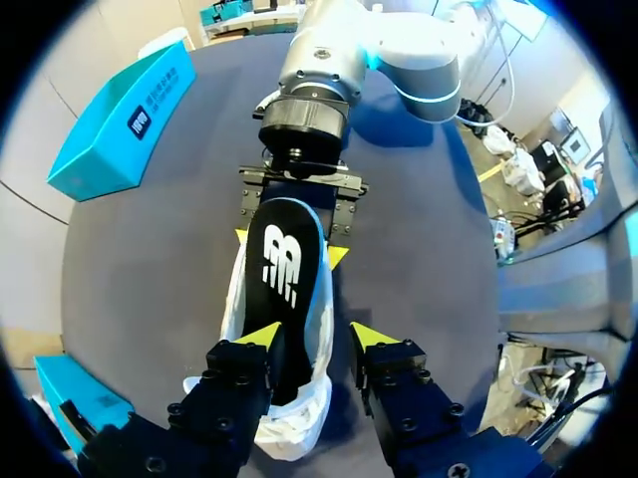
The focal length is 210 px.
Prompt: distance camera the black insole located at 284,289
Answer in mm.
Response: Approximately 143mm

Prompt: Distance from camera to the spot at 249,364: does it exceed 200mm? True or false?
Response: False

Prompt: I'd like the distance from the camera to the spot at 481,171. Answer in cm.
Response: Approximately 129.5cm

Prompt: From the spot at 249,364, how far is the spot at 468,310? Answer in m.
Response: Approximately 0.313m

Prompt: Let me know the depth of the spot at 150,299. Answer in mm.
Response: Approximately 231mm

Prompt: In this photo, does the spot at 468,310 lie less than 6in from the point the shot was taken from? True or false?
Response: False

